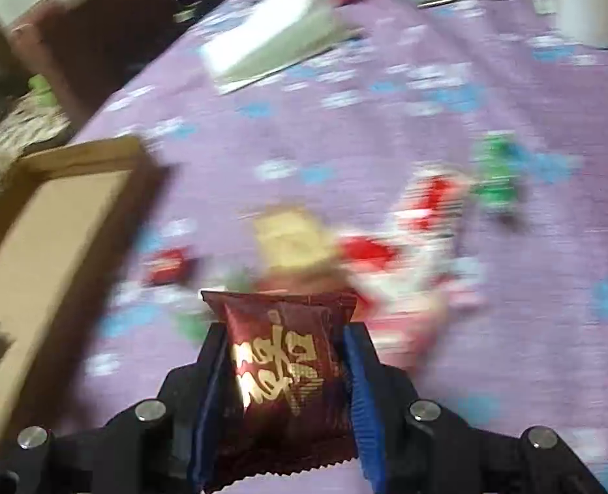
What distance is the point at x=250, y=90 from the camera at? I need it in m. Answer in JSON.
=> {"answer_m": 0.394}
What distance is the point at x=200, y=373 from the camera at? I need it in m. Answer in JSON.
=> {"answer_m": 0.093}
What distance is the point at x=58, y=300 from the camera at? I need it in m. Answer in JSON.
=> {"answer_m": 0.239}
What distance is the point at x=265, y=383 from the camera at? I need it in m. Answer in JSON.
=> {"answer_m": 0.097}
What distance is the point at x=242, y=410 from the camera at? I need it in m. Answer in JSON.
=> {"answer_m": 0.093}
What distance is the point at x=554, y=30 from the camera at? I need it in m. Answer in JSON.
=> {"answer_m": 0.320}
